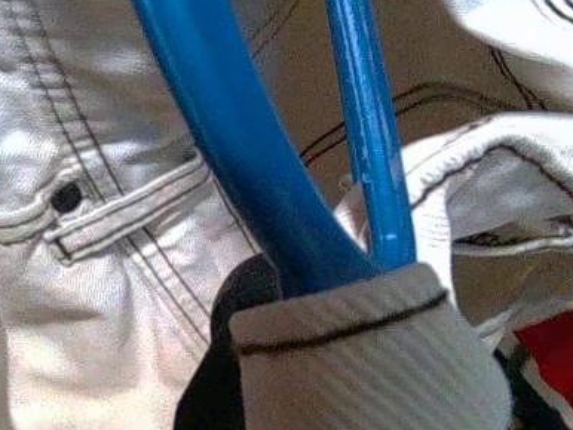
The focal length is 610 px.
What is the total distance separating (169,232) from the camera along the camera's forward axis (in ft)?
0.447

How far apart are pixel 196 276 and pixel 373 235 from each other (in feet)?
0.261

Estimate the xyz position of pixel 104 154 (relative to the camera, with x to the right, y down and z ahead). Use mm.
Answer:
(-39, -13, 130)

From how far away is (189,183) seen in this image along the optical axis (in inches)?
5.38

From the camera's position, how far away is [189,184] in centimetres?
13.7

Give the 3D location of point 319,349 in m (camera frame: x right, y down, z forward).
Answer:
(0.003, 0.013, 0.056)

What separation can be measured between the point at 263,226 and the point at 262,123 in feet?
0.033

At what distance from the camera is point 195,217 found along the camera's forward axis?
137mm

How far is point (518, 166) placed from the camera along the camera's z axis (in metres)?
0.086

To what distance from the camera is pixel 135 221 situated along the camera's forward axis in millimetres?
132

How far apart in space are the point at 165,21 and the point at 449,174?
0.129ft

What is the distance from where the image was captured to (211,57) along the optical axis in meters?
0.056

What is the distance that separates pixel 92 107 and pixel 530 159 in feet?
0.272

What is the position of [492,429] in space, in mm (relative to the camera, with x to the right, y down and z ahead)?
(21, 22, 61)

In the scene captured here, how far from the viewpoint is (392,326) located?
57 mm

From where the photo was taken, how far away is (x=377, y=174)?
2.52 inches
